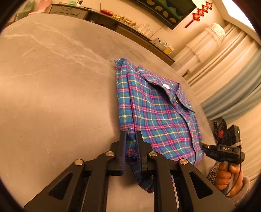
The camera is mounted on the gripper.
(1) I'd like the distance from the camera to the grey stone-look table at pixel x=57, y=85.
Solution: 11.3 centimetres.
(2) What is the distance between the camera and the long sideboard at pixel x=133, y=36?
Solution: 112.6 centimetres.
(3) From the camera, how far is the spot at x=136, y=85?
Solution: 16.6 centimetres.
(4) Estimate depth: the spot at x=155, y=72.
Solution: 35.3 centimetres.
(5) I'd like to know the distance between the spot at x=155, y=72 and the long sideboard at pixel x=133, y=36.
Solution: 116.4 centimetres.
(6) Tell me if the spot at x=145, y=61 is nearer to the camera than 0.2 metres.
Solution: No.
